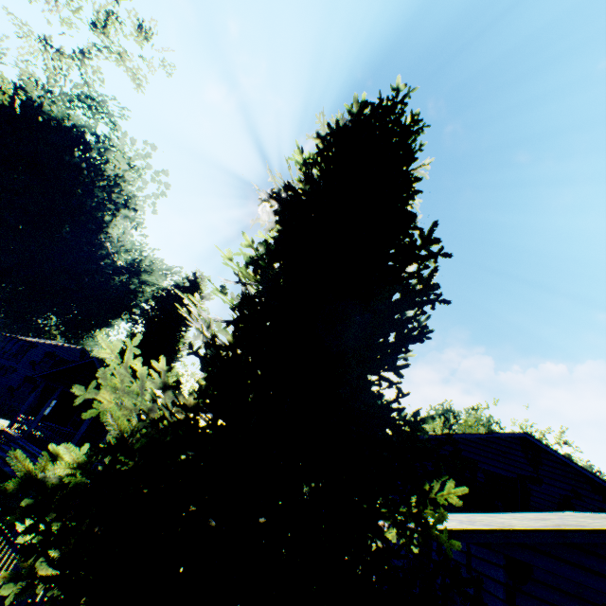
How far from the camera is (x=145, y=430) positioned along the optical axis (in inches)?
219

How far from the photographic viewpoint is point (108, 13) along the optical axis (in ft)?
31.5

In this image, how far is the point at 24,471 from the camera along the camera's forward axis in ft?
12.8

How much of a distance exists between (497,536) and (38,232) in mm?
33151

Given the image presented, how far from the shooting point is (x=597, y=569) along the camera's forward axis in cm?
568

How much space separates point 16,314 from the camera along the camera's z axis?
3153 centimetres

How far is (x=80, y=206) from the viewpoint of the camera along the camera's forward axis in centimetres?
2631

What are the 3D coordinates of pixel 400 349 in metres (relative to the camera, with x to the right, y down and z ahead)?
(2.18, 1.05, 6.79)

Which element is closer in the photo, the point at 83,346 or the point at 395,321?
the point at 395,321

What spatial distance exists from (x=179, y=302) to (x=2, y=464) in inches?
774

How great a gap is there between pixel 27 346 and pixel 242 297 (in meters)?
48.9

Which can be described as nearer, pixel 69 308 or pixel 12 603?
pixel 12 603

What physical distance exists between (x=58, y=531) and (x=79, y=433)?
16.2m

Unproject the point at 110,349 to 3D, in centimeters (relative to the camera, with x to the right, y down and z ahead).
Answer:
(-326, 79, 513)

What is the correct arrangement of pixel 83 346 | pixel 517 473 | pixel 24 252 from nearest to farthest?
pixel 517 473
pixel 24 252
pixel 83 346

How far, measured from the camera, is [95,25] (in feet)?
29.5

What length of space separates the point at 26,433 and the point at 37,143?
863 inches

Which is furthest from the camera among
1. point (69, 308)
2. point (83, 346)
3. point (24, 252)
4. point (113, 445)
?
point (83, 346)

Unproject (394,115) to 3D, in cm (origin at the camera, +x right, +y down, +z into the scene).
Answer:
(270, -556, 897)

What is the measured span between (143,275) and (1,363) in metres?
24.6

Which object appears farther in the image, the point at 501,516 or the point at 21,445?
the point at 21,445

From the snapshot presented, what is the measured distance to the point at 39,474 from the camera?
361 centimetres

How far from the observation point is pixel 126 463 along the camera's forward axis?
3.44 meters
